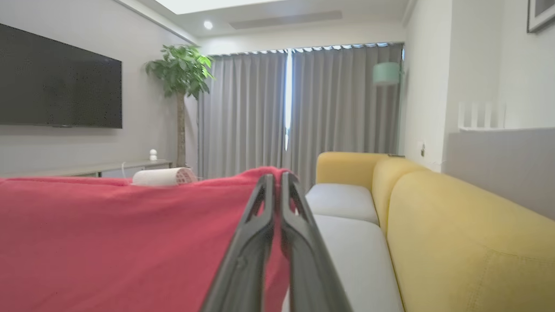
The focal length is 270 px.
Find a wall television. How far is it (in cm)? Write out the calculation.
Location: (47, 78)
Edge pixels: (45, 125), (49, 38)
Span in the image = sqrt((49 - 45)^2 + (125 - 38)^2) = 87 px
True span ≈ 69.7 cm
Distance = focal length * true span / span in the image = 270 * 69.7 / 87 = 216.3 cm
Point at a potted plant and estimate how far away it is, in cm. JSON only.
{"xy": [180, 75], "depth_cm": 318.3}
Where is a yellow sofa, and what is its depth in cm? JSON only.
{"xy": [471, 237], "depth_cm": 53.4}
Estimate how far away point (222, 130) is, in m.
4.071
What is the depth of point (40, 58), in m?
2.020
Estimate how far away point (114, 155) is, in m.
2.786
